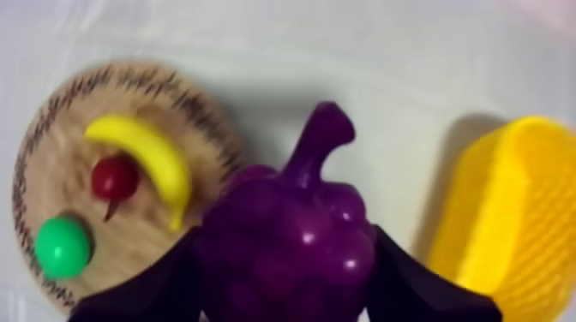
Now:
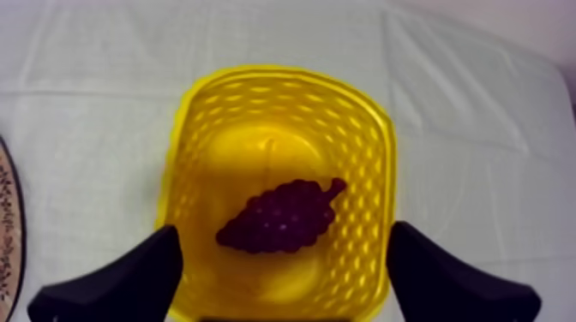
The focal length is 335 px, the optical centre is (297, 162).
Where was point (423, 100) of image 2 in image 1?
out of view
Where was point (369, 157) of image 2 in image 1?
out of view
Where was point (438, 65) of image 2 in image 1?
out of view
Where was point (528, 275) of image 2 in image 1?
out of view
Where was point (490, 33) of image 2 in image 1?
out of view
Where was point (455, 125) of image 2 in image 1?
out of view
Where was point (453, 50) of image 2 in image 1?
out of view
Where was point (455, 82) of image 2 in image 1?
out of view
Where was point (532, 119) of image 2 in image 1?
out of view
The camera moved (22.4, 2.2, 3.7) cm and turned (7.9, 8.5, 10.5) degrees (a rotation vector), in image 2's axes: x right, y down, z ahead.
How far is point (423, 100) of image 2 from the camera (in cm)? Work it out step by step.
Match in image 1: out of view, so can't triangulate
Depth: about 39.4 cm
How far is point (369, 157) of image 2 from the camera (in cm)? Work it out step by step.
Match in image 1: out of view, so can't triangulate
Depth: about 29.5 cm
